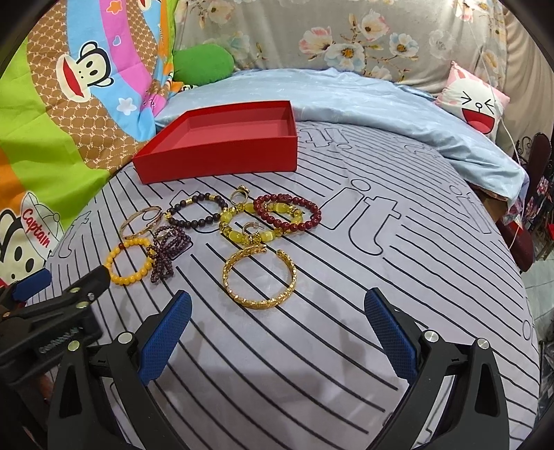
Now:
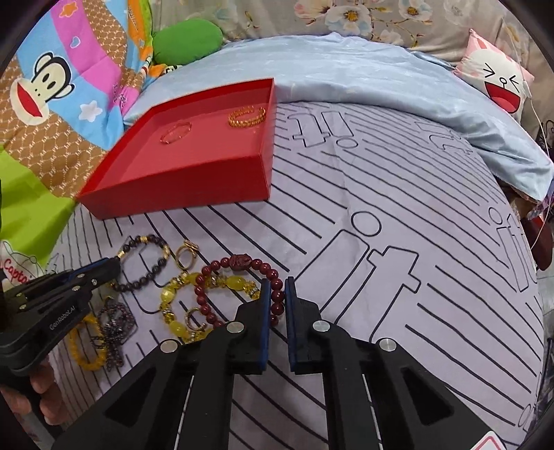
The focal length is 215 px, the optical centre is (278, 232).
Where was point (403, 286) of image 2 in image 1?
[390, 215]
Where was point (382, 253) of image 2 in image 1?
[372, 199]
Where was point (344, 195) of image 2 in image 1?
[345, 171]
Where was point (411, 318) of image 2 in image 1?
[399, 232]
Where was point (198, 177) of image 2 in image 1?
[252, 148]
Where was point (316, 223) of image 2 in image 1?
[329, 183]
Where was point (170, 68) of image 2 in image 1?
[187, 87]
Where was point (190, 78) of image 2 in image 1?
[213, 96]
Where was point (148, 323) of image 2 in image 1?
[205, 239]
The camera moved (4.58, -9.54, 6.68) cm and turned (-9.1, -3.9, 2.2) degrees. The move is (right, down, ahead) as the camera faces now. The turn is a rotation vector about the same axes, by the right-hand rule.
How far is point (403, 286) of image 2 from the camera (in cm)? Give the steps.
Match in image 1: (390, 215)
Lens distortion: too large to triangulate
Estimated depth ≈ 13.1 cm
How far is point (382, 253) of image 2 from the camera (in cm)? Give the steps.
Match in image 1: (372, 199)
Lens distortion: too large to triangulate
Estimated depth ≈ 14.9 cm
